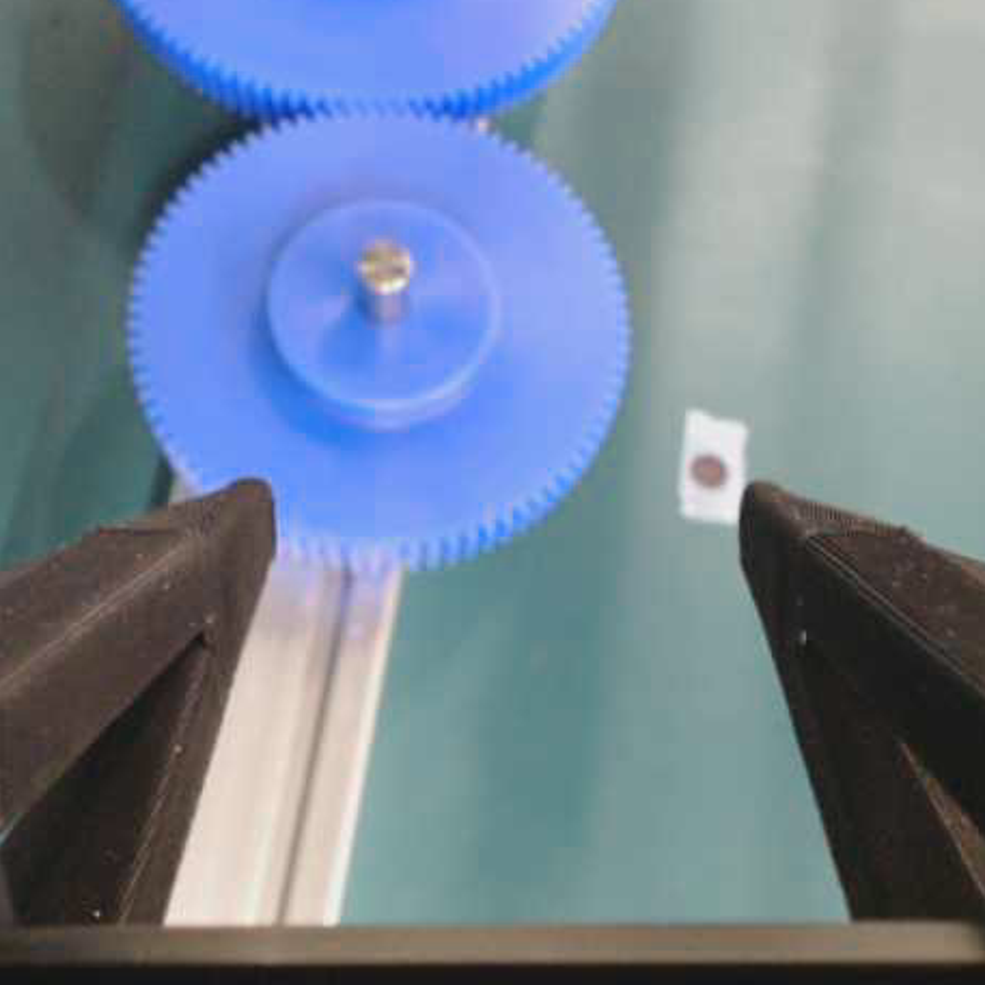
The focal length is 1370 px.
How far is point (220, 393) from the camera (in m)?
0.325
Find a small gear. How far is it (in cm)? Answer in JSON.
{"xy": [276, 31], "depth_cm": 36.8}
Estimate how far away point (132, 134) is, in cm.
41.8
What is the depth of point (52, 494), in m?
0.370
